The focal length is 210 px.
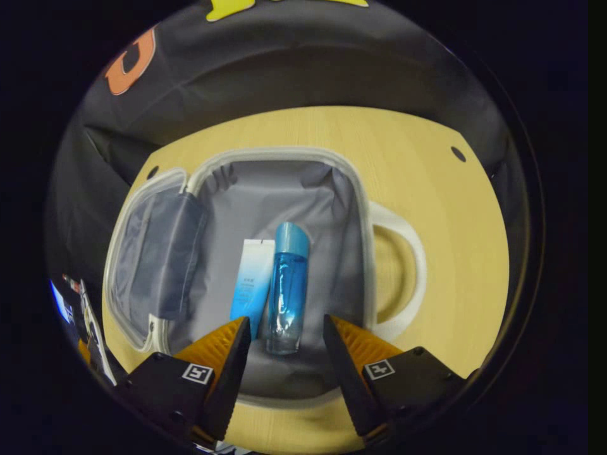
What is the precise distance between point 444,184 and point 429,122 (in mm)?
273

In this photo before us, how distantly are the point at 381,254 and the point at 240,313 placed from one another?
0.191 metres

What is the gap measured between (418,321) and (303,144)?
402 mm

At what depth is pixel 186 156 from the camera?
15.60 inches

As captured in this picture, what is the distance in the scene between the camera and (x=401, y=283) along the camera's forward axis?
0.728 ft

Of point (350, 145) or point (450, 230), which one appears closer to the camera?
point (450, 230)

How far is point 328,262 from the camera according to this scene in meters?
0.232

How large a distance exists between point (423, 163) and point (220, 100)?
1.638 ft

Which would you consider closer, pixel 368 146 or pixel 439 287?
pixel 439 287

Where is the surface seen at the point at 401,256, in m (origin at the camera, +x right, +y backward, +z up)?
(0.131, -0.237, -0.043)

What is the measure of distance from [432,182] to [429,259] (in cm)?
16.3

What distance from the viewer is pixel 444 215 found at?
266mm

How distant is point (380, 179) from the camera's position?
308 millimetres

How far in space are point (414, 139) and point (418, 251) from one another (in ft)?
1.099

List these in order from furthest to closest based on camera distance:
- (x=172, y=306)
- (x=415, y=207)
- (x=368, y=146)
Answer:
(x=368, y=146), (x=415, y=207), (x=172, y=306)

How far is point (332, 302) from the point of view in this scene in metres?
0.201

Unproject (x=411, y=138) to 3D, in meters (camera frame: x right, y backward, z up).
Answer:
(0.252, -0.356, 0.230)

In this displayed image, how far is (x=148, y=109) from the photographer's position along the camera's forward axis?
0.961 ft

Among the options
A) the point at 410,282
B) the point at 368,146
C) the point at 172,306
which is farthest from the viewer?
the point at 368,146

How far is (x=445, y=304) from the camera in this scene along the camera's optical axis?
0.690 feet

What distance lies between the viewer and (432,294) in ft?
0.718

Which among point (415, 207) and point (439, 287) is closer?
point (439, 287)

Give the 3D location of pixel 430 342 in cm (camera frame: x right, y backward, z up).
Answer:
(18.6, -18.7, -18.1)
